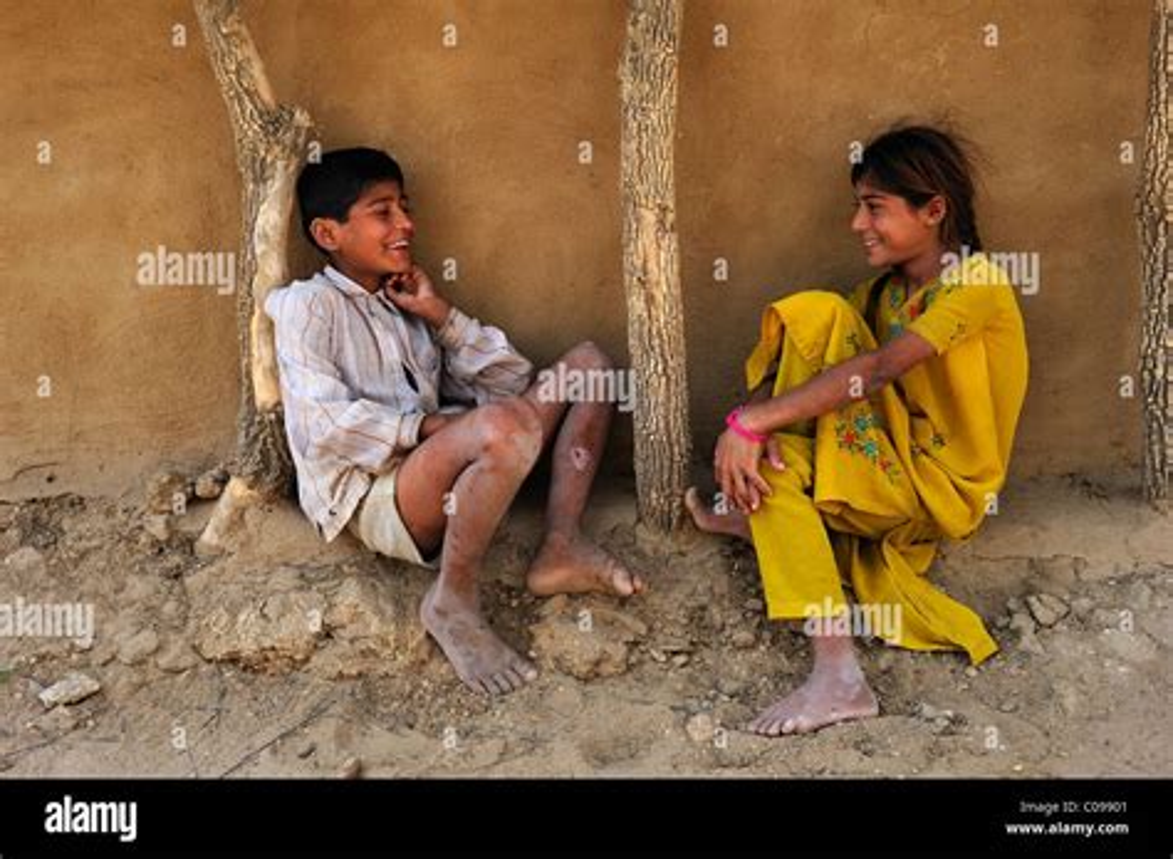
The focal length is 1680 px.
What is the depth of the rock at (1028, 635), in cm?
371.0
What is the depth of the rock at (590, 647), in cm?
372.3
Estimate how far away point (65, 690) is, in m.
3.756
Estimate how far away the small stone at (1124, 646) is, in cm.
366.2
